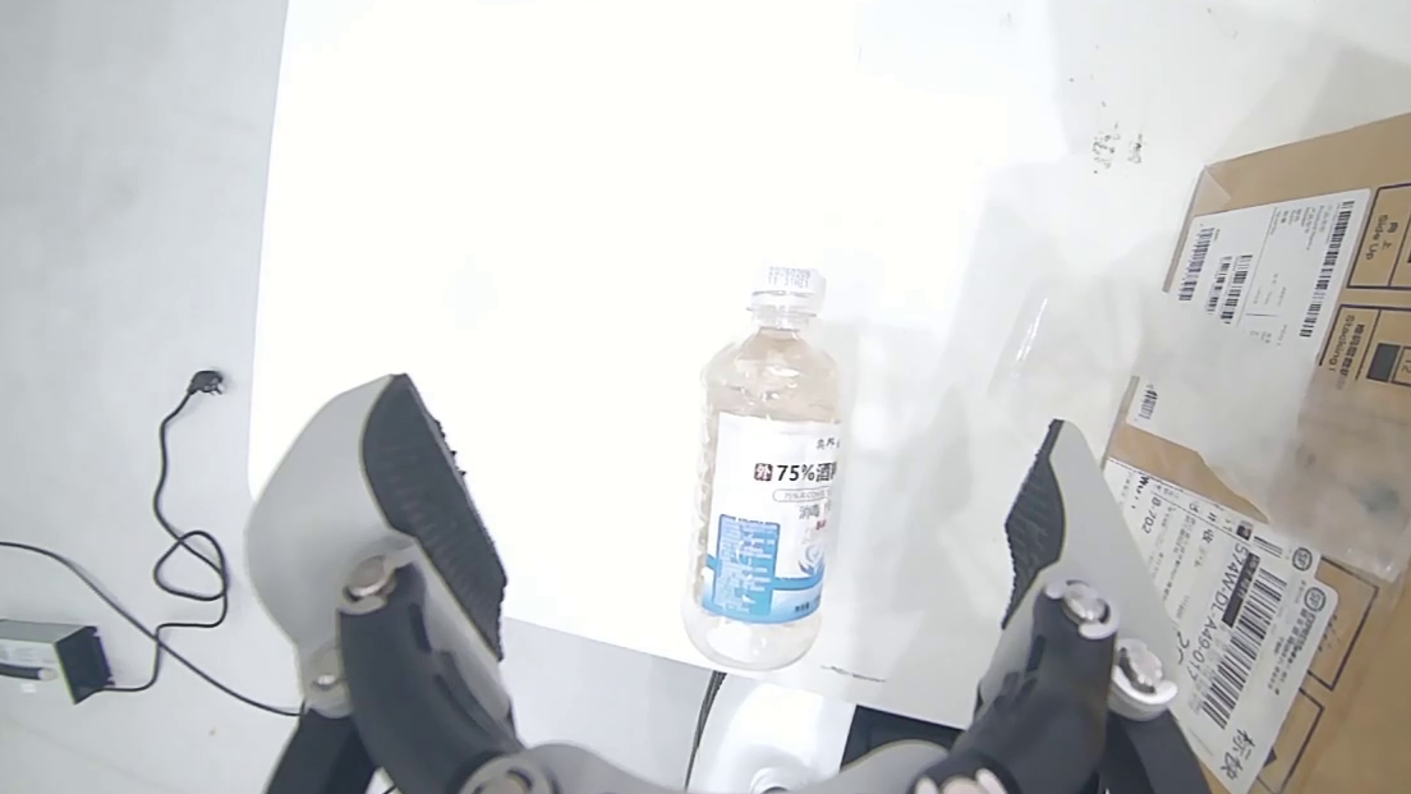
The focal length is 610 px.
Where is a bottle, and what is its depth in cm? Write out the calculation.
Position in the image: (770, 449)
Opposite edges: (750, 669), (783, 267)
Size in pixels = √((783 − 750)² + (669 − 267)²) = 403 px
Physical size ≈ 17.8 cm
Depth = focal length × physical size / size in pixels = 610 × 17.8 / 403 = 26.9 cm
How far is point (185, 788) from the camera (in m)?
1.128
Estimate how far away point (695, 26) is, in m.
0.284
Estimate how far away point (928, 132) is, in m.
0.287
